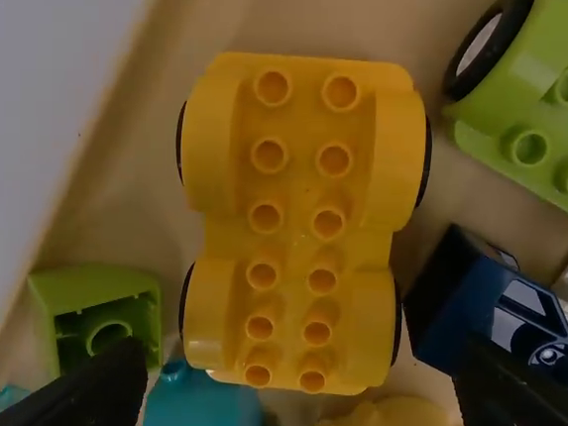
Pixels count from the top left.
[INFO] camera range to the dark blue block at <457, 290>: 0.098 m
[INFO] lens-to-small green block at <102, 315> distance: 0.121 m
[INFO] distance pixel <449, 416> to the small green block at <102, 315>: 0.128 m
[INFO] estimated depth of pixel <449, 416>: 0.142 m
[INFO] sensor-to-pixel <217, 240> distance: 0.103 m
